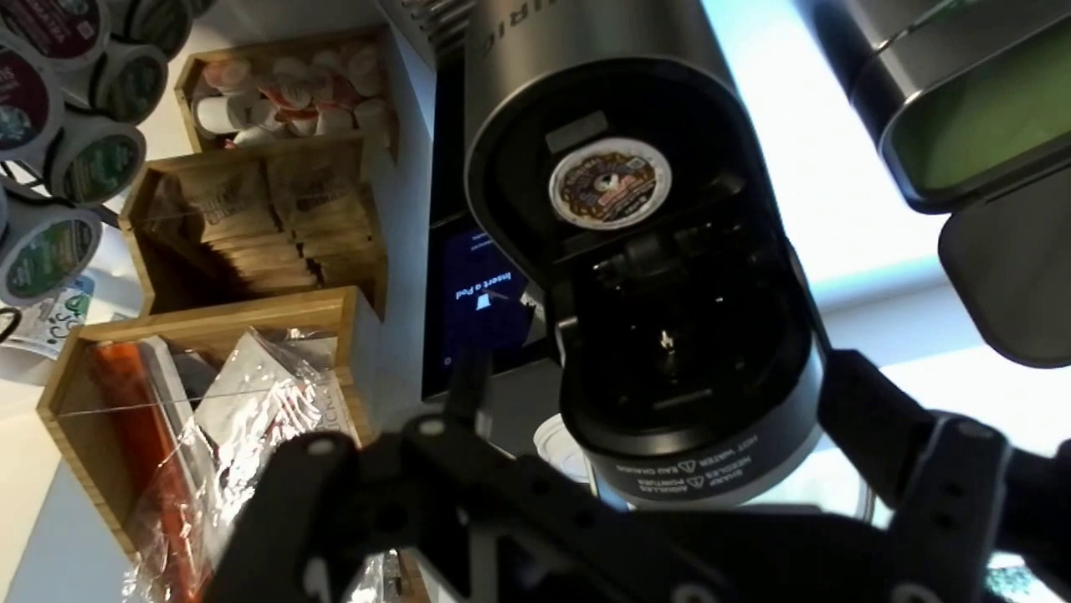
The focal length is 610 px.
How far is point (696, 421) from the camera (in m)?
0.22
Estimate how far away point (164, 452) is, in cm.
36.5
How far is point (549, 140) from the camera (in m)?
0.23
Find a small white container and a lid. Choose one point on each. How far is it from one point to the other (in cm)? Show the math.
Small white container: pixel (50, 244), depth ≈ 25.9 cm
Lid: pixel (31, 95), depth ≈ 24.3 cm
Gap across the image ≈ 5.8 cm
Depth gap = 25.9 - 24.3 = 1.6 cm
Straight-line distance = sqrt(gap across the image^2 + depth gap^2) = sqrt(5.8^2 + 1.6^2) = 6.0 cm
